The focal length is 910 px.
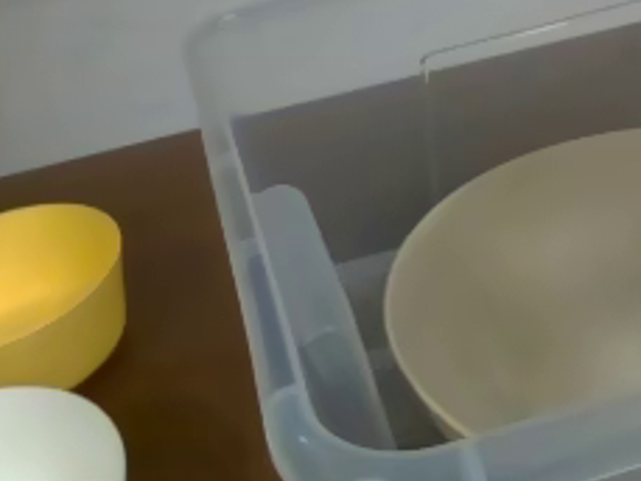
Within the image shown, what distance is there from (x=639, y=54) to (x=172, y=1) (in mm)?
309

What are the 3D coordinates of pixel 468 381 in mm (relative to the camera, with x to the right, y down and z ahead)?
(51, 48, 314)

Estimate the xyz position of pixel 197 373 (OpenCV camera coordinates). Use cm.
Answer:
(-5.4, 5.8, 40.2)

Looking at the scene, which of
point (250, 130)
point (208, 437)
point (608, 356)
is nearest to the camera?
point (608, 356)

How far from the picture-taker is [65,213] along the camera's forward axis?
0.44 metres

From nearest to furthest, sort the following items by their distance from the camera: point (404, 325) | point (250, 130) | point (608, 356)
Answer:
point (404, 325) < point (608, 356) < point (250, 130)

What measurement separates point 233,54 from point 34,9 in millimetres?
261

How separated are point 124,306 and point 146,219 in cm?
11.8

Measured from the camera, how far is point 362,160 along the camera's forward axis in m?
0.41

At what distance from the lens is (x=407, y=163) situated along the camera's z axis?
1.377 ft

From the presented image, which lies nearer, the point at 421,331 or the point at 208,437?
the point at 421,331

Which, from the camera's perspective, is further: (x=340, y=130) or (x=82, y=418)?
(x=340, y=130)

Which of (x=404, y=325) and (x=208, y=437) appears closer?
(x=404, y=325)

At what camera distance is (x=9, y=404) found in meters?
0.34

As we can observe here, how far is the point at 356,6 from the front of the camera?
377 mm

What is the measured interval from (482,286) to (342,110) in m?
0.10

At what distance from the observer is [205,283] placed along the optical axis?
46.3cm

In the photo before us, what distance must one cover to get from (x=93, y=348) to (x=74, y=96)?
0.27 m

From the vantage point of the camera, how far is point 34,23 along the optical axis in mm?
586

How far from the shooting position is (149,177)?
1.922ft

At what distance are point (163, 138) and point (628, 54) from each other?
1.107 feet

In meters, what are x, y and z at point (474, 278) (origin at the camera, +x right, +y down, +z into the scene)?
(0.058, 0.014, 0.349)

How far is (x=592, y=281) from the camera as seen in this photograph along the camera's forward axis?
36.0 centimetres
